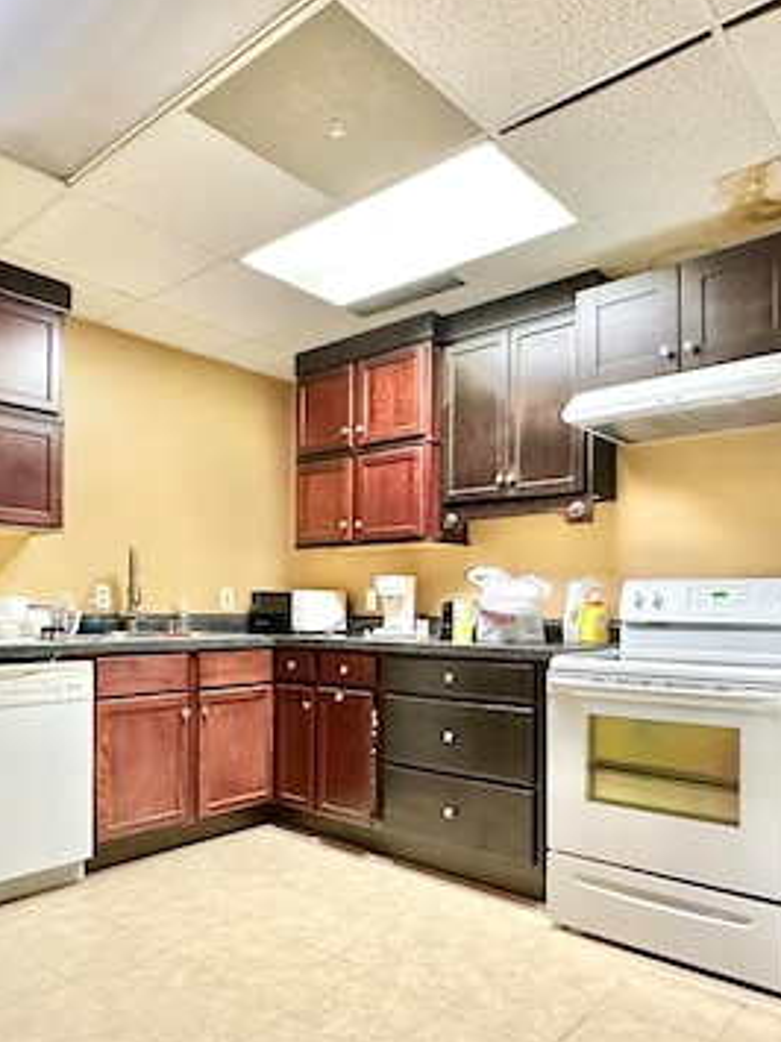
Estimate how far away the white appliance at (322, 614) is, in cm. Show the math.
Edge pixels: (290, 611), (347, 611)
Physical span ≈ 30.9 cm
Span in the image = 347 - 290 = 57 px
Focal length ≈ 760 px
Depth = focal length × physical span / span in the image = 760 × 30.9 / 57 = 412.0 cm
